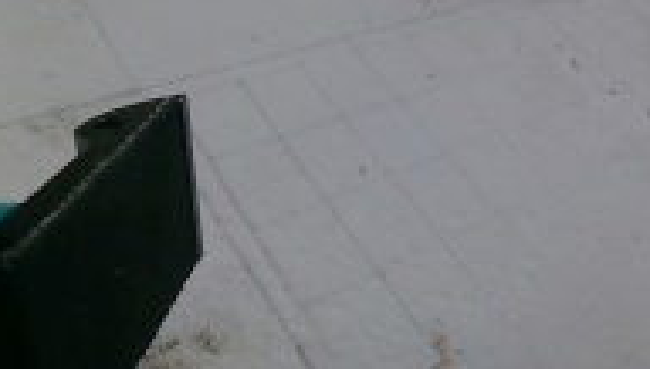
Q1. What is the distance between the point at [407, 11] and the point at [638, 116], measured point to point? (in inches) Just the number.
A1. 3.4

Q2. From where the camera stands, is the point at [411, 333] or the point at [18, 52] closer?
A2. point at [411, 333]

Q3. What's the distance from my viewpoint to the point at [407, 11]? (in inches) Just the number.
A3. 9.8

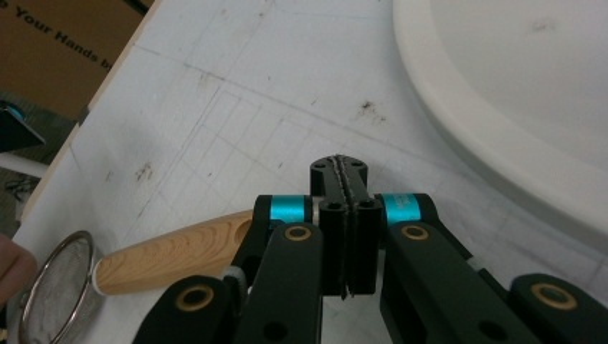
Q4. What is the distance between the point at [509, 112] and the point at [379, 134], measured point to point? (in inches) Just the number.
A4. 1.7

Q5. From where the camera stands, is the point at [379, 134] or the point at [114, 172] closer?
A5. point at [379, 134]

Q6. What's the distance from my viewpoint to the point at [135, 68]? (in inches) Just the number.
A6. 11.7

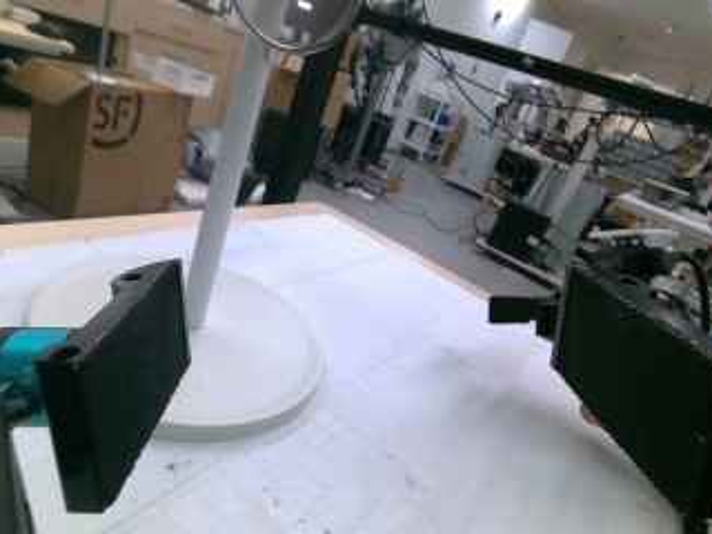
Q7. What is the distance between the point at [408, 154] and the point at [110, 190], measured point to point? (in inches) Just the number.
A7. 155.3

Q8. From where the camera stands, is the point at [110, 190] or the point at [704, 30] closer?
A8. point at [110, 190]

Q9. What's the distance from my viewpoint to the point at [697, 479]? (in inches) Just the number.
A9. 2.7

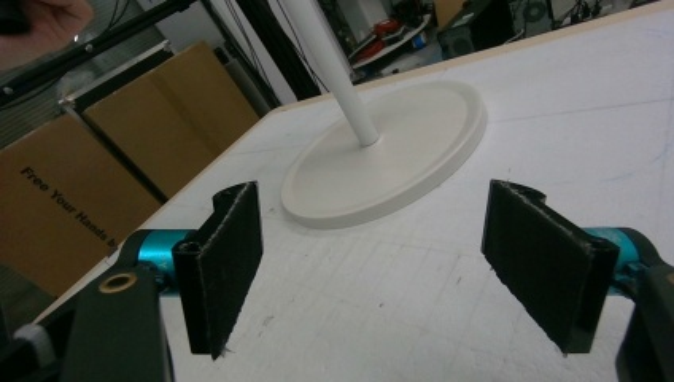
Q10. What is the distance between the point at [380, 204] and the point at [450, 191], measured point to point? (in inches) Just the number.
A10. 1.9

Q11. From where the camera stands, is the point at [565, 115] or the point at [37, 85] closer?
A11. point at [565, 115]

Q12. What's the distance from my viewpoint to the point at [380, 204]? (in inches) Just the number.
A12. 9.8

